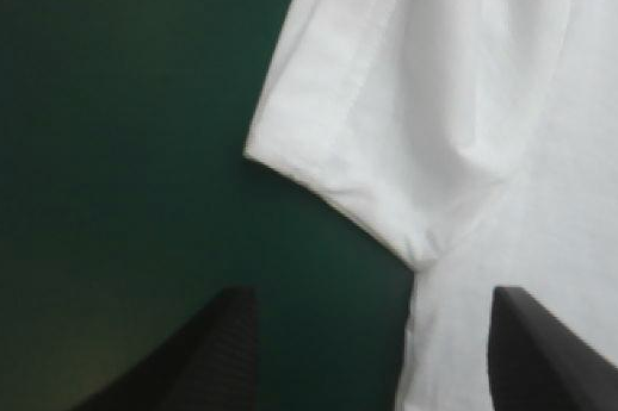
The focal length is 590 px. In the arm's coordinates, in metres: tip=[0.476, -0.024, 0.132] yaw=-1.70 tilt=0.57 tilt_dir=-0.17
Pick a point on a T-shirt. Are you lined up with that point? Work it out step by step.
T-shirt: pixel (517, 94)
Spot straight below the gripper: (373, 319)
Offset right in the image ≈ 0.044 m
Offset up in the image ≈ 0.063 m
Image right, in the arm's axes = (cos(yaw), sin(yaw)) = (cos(-1.70), sin(-1.70)) = (-0.129, -0.992)
Image up, in the arm's axes = (-sin(yaw), cos(yaw)) = (0.992, -0.129)
Move = offset right × image right + offset up × image up = 0.044 × (-0.129, -0.992) + 0.063 × (0.992, -0.129) = (0.057, -0.052) m
New position = tip + move = (0.476, -0.024) + (0.057, -0.052) = (0.533, -0.076) m
Length of the move = √(0.057² + (-0.052)²) = 0.077 m
Lined up (within 0.02 m)? 0.077 ≥ 0.02, so no
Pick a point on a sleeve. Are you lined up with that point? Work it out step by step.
Sleeve: pixel (401, 101)
Spot straight below the gripper: (373, 319)
Offset right in the image ≈ 0.010 m
Offset up in the image ≈ 0.063 m
Image right, in the arm's axes = (cos(yaw), sin(yaw)) = (cos(-1.70), sin(-1.70)) = (-0.129, -0.992)
Image up, in the arm's axes = (-sin(yaw), cos(yaw)) = (0.992, -0.129)
Move = offset right × image right + offset up × image up = 0.010 × (-0.129, -0.992) + 0.063 × (0.992, -0.129) = (0.061, -0.018) m
New position = tip + move = (0.476, -0.024) + (0.061, -0.018) = (0.537, -0.042) m
Length of the move = √(0.061² + (-0.018)²) = 0.064 m
Lined up (within 0.02 m)? 0.064 ≥ 0.02, so no
